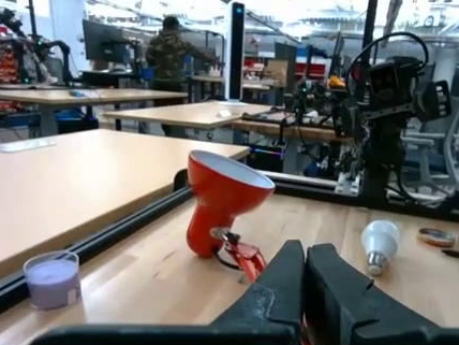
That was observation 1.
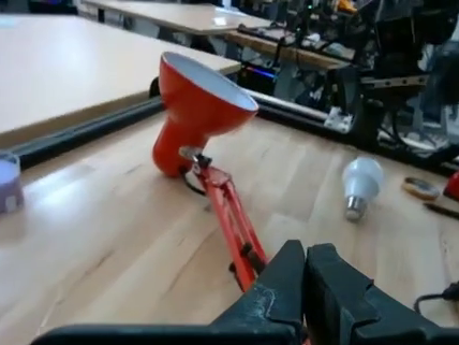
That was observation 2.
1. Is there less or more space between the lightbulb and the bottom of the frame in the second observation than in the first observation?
More
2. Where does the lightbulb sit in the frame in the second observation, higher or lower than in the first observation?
Higher
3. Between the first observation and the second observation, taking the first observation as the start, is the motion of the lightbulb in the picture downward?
No
